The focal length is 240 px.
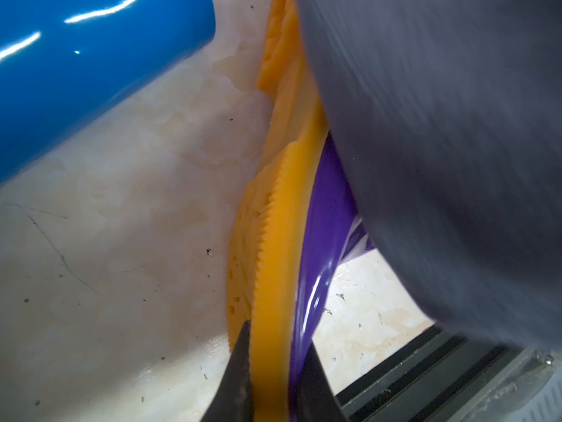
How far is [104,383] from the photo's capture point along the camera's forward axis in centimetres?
12.4

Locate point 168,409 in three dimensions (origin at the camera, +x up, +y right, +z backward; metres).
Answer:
(-0.105, -0.064, -0.133)

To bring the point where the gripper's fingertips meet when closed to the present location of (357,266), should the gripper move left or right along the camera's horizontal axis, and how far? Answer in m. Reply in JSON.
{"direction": "right", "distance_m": 0.060}

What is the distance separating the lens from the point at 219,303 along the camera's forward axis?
0.144 metres

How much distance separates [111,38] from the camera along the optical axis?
9.9 centimetres

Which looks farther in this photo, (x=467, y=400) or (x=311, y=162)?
(x=467, y=400)

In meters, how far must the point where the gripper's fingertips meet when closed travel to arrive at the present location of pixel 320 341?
0.084

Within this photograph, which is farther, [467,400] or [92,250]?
[467,400]

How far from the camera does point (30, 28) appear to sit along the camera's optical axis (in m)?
0.084

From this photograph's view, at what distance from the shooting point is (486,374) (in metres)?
0.210

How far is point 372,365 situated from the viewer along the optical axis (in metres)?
0.178

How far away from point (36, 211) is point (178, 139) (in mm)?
80

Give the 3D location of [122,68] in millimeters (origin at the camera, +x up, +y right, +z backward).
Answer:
(64, -76, -107)

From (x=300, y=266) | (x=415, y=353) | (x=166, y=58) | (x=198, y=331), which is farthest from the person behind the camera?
(x=415, y=353)

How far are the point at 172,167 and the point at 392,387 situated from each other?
0.212 metres

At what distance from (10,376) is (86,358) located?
32 millimetres

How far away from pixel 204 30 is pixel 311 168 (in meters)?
0.108

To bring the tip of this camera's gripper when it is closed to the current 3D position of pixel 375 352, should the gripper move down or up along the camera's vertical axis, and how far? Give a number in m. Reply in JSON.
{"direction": "down", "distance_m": 0.049}

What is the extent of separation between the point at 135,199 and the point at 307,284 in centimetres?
11.5

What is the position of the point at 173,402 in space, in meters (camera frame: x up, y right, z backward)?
(-0.102, -0.062, -0.134)

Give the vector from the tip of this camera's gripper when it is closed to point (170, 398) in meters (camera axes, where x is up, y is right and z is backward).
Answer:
(-0.052, -0.058, -0.037)

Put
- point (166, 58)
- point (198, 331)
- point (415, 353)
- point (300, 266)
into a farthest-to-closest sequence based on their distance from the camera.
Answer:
point (415, 353) → point (198, 331) → point (166, 58) → point (300, 266)

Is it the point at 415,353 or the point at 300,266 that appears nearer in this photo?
the point at 300,266

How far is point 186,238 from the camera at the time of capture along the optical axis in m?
0.139

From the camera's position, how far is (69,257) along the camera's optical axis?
0.394 feet

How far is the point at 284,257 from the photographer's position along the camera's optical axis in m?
0.064

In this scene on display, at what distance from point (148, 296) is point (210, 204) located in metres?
0.060
